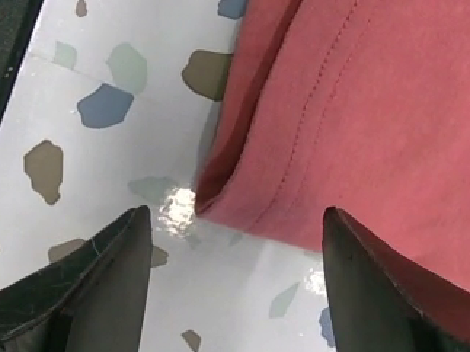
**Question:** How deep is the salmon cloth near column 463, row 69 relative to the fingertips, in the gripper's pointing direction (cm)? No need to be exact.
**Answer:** 5

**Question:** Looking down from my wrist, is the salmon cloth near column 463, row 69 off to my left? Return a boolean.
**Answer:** False

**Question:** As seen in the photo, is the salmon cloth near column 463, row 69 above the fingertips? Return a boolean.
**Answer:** True

